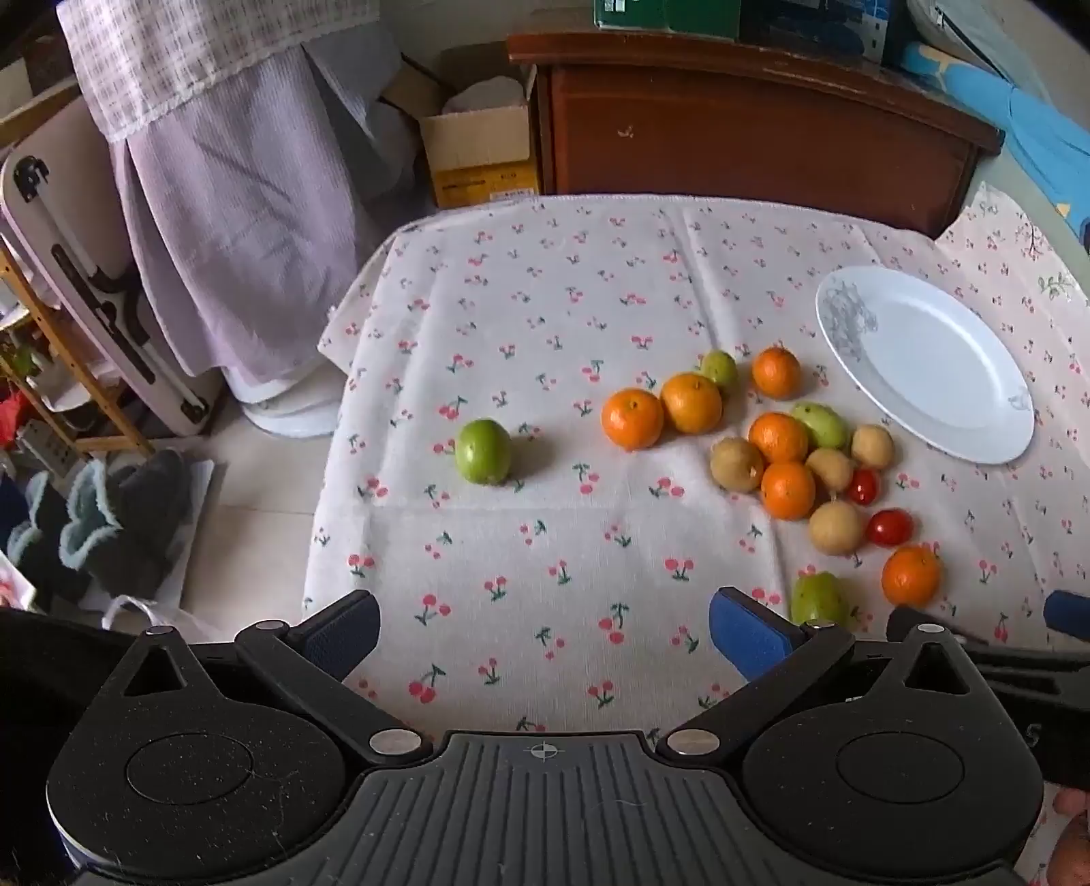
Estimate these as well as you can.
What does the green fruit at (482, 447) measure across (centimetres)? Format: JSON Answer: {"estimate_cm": 2.8}
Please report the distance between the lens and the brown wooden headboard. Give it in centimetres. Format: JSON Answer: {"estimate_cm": 35.6}
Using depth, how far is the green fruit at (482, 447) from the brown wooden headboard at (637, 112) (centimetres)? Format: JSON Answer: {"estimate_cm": 33.7}
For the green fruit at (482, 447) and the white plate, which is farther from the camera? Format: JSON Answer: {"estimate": "white plate"}
